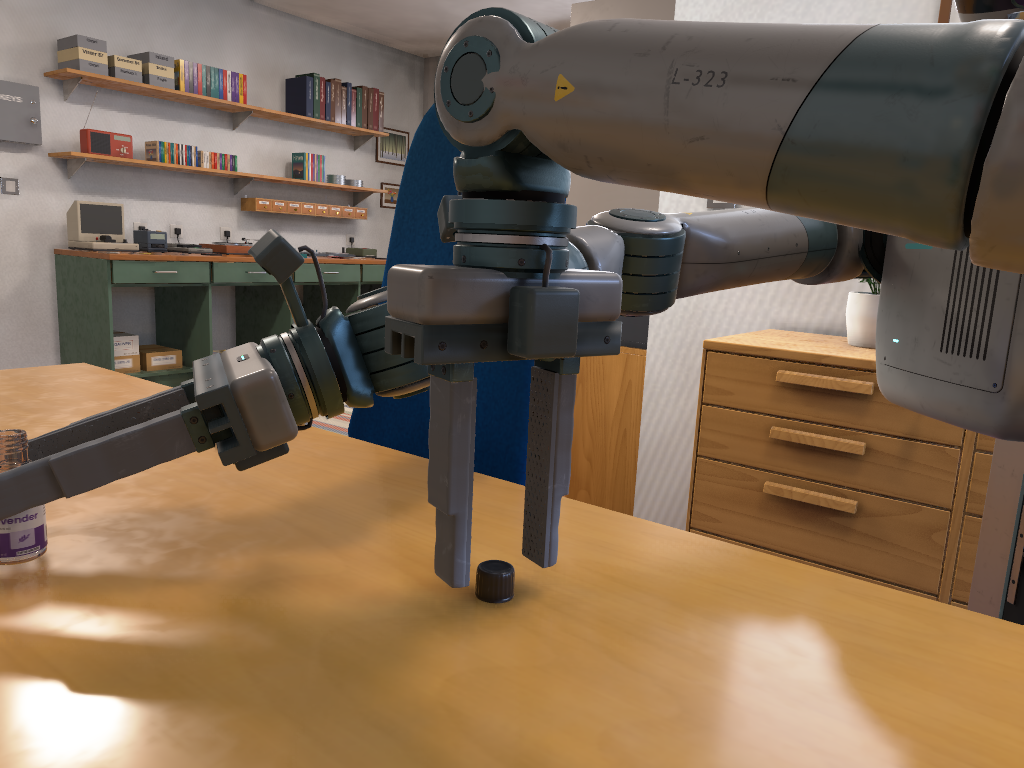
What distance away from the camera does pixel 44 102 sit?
162.61 inches

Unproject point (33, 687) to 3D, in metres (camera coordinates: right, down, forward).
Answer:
(-0.215, 0.137, 0.341)

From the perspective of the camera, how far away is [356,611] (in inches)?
16.75

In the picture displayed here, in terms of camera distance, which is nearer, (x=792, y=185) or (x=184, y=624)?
(x=792, y=185)

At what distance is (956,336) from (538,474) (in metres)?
0.552

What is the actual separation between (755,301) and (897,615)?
1813mm

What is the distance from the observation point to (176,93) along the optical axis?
14.498 feet

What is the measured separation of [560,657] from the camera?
388 millimetres

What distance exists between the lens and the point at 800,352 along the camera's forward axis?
5.381ft

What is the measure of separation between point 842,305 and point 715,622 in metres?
1.802

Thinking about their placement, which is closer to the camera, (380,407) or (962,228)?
(962,228)

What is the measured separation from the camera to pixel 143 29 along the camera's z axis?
176.67 inches

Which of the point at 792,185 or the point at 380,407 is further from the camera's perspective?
the point at 380,407

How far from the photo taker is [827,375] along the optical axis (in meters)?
1.615

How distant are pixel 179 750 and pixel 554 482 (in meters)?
0.231

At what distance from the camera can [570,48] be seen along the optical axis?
1.117 feet

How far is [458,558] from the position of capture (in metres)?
0.420

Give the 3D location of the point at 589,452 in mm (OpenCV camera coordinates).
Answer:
(280, 248, 2741)

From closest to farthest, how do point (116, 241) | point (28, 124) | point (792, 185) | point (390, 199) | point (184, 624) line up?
point (792, 185), point (184, 624), point (28, 124), point (116, 241), point (390, 199)

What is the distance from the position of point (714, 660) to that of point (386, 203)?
6.129 m

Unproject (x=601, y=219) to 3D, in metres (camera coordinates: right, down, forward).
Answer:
(0.090, -0.166, 0.764)

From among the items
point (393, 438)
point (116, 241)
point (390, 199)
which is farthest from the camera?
point (390, 199)

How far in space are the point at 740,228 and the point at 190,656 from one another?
688mm
